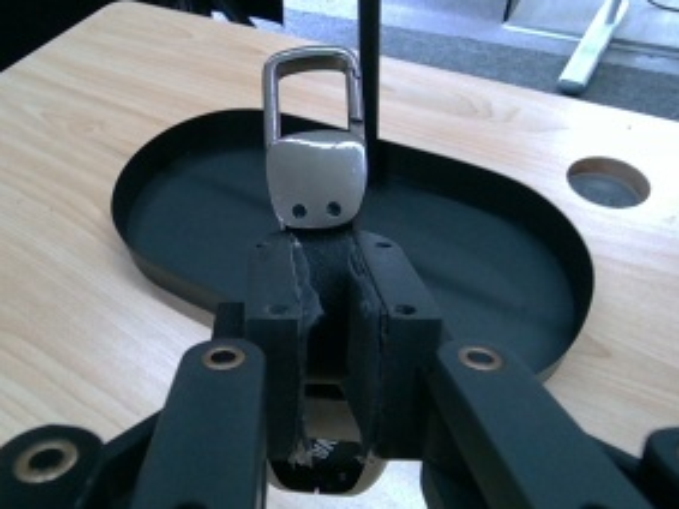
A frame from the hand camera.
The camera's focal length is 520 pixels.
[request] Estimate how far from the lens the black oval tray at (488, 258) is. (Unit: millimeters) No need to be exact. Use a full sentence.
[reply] The black oval tray at (488, 258) is at a depth of 329 millimetres.
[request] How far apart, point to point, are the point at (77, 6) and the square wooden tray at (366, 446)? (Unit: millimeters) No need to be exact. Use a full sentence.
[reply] I'd need a view that shows the square wooden tray, and this one doesn't.
